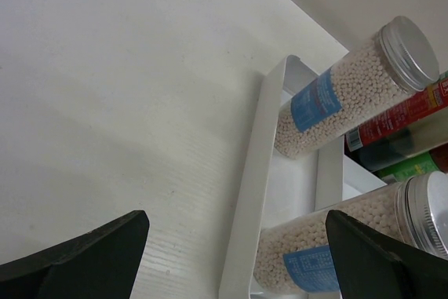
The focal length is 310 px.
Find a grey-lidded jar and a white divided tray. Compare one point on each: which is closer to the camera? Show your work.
Grey-lidded jar: pixel (393, 65), depth ≈ 21.9 cm
White divided tray: pixel (283, 188), depth ≈ 31.3 cm
Comparison: 21.9 < 31.3
Answer: grey-lidded jar
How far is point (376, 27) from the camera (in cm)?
51.6
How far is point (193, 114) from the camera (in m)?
0.279
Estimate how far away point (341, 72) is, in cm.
24.9
